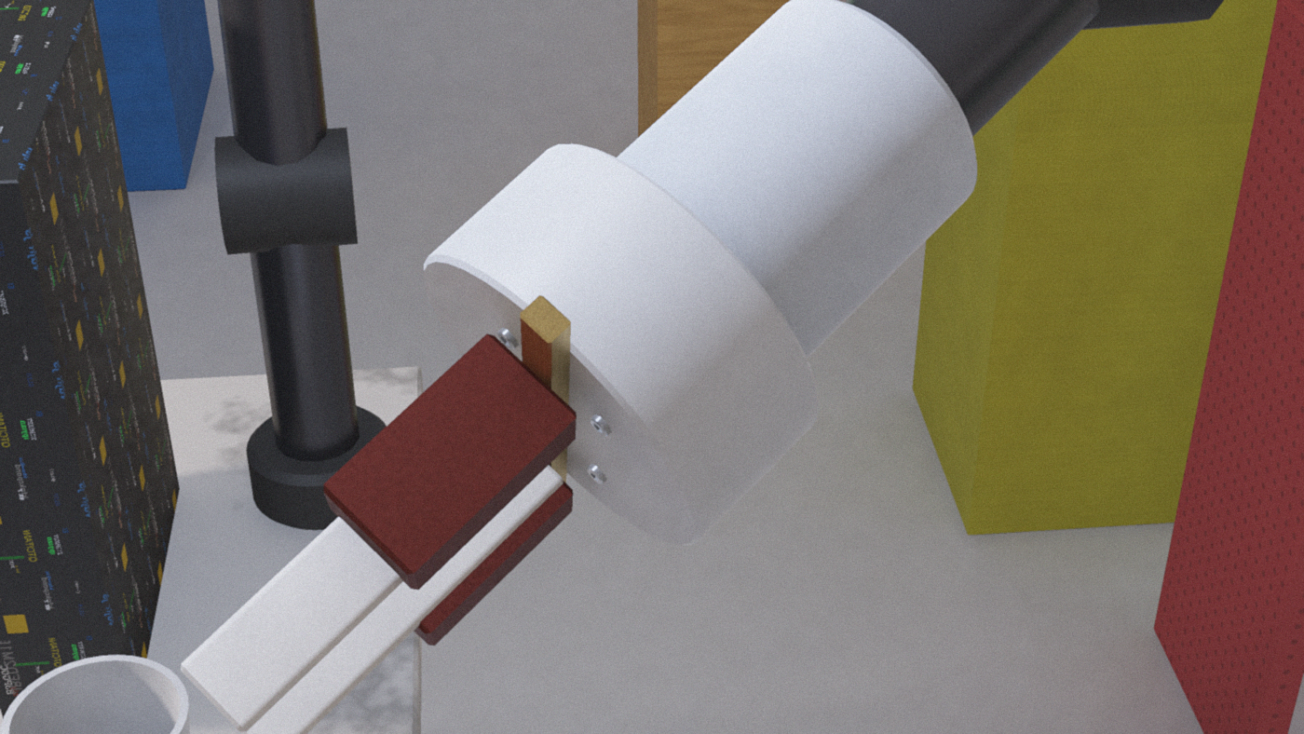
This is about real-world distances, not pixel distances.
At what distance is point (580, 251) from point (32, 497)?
465 millimetres

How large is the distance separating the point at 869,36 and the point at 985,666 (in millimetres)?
1728

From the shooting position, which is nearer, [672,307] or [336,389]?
[672,307]

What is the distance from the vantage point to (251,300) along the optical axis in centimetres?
268.5

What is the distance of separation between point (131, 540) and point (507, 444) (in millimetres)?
536

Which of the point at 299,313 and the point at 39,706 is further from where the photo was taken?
the point at 299,313

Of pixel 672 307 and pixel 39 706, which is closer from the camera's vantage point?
pixel 672 307

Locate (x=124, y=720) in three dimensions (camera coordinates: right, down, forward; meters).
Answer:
(-0.202, 0.135, 0.713)

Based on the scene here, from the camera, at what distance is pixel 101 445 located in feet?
2.604

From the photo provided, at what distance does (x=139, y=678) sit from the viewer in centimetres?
70.2

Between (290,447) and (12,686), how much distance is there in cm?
18.7

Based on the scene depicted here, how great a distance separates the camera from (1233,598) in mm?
1853

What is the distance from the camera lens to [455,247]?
1.239 ft

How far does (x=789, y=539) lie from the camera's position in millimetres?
2229

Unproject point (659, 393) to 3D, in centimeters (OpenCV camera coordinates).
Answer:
(0.2, 0.5, 35.8)

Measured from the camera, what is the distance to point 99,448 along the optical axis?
788 mm

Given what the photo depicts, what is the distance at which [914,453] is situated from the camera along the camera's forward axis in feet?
7.791

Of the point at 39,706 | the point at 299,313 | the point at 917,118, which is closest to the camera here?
the point at 917,118

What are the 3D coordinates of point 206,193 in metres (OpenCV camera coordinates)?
(-0.707, -0.276, 2.955)

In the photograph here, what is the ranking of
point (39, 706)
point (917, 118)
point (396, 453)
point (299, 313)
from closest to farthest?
1. point (396, 453)
2. point (917, 118)
3. point (39, 706)
4. point (299, 313)

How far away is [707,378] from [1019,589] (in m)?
1.855

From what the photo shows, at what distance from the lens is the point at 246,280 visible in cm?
273.0

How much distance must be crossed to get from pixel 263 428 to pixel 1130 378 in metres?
1.383
